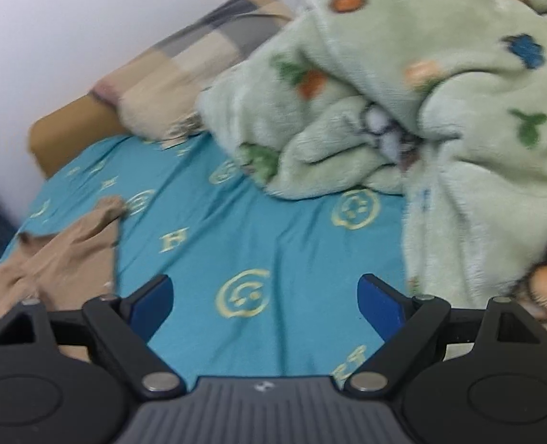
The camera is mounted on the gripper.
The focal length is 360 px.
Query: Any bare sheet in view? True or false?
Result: True
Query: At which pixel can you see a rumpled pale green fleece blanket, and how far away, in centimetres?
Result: [451, 114], 26.8 cm
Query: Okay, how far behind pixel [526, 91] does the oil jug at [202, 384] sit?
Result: I can't spot any oil jug.
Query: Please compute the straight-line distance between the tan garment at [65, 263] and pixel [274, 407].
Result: 56.3 cm
